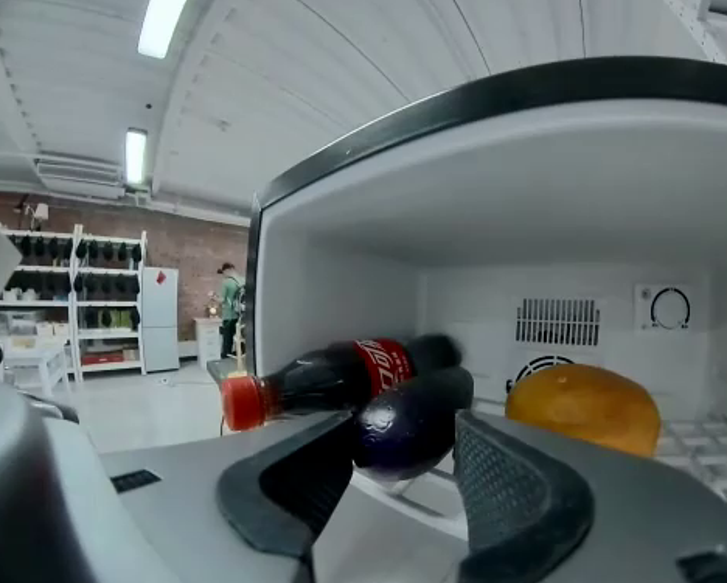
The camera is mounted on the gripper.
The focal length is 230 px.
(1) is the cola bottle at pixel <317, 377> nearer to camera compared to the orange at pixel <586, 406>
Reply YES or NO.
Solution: NO
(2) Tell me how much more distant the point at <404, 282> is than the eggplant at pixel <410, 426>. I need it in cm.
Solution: ~17.7 centimeters
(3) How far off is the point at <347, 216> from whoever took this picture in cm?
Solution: ~14.7 centimeters
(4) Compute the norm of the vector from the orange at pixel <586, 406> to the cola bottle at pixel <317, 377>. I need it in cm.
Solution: ~14.7 centimeters
